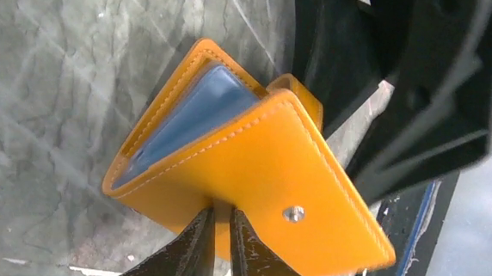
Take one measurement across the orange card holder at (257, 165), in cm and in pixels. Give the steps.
Actual size ≈ 9.9 cm
Edge pixels: (144, 115), (372, 214)
Size in the image = √((372 - 144)² + (214 - 115)²) = 249 px
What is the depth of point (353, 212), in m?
0.143
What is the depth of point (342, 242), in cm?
15.6
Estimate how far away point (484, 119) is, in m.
0.142
